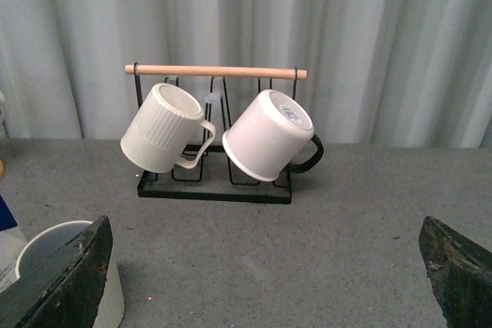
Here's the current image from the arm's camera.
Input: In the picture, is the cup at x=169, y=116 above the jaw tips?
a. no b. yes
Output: b.
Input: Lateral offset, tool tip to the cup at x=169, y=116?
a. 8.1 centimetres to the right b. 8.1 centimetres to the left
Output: b.
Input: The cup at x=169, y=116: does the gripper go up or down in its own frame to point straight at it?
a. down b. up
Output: a.
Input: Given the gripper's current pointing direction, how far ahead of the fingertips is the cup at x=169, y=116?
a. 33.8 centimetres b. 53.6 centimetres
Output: a.
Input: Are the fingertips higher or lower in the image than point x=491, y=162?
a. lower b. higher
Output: a.
